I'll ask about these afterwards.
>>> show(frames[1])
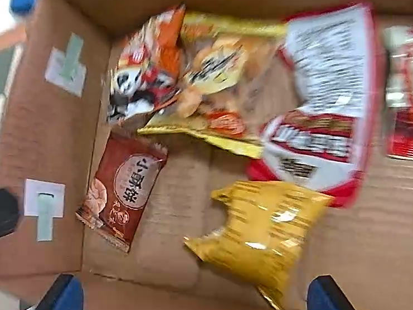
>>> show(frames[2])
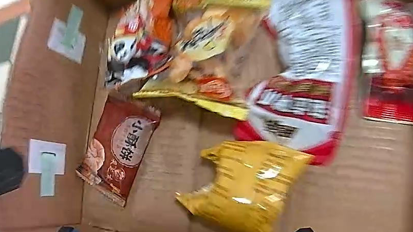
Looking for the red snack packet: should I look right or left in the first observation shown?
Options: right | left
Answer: left
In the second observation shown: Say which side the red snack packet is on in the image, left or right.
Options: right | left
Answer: left
